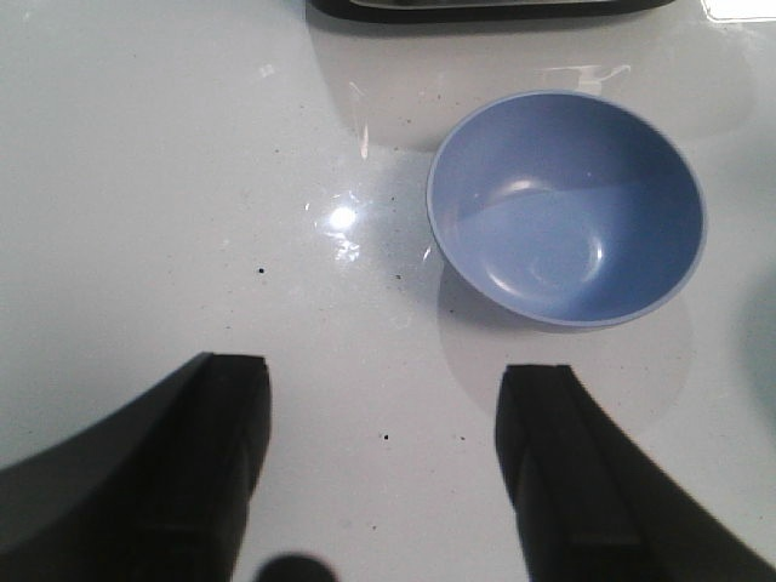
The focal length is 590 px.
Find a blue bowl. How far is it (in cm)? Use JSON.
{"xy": [566, 212], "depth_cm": 34.8}
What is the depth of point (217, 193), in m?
0.365
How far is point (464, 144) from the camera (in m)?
0.322
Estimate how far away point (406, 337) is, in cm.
32.2
